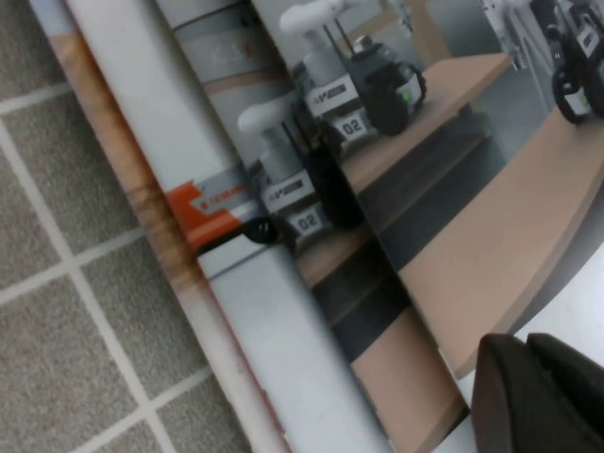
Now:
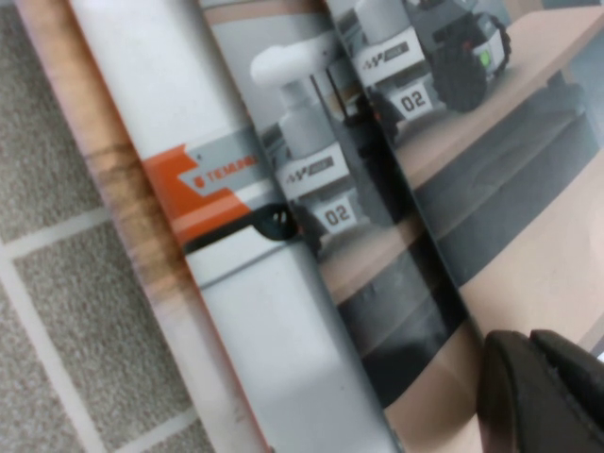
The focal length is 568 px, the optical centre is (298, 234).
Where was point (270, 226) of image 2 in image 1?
[256, 233]
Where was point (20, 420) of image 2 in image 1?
[89, 376]
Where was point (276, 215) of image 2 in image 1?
[260, 225]
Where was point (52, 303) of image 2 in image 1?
[107, 296]
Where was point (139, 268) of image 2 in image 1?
[165, 268]
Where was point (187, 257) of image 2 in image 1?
[198, 258]
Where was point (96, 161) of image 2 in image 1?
[134, 196]
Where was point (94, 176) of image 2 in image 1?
[133, 206]
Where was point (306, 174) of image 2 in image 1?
[282, 193]
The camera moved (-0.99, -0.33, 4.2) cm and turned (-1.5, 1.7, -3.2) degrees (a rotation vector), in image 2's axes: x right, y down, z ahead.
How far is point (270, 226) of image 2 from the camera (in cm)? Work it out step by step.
Match in image 1: (256, 233)
Lens distortion: small
Corrected for the turn = (256, 233) rotated by (1.5, -1.7, 3.2) degrees = (240, 215)
Disparity in x = 240 - 270 = -30 px
Pixels from centre = 240 - 298 = -58 px
Depth = (focal length * move right - pixels from centre * move ahead) / disparity = (568 * (-0.99) - (-58) * 4.2) / (-30) = (-562.32 - (-243.6)) / (-30) = -318.72 / (-30) = 10.6 cm
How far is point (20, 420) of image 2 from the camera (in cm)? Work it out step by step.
Match in image 1: (89, 376)
Lens distortion: small
Corrected for the turn = (89, 376) rotated by (1.5, -1.7, 3.2) degrees = (64, 349)
Disparity in y = 349 - 420 = -71 px
Pixels from centre = 349 - 234 = 115 px
Depth = (focal length * move down - pixels from centre * move ahead) / disparity = (568 * (-0.33) - 115 * 4.2) / (-71) = (-187.44 - 483) / (-71) = -670.44 / (-71) = 9.4 cm
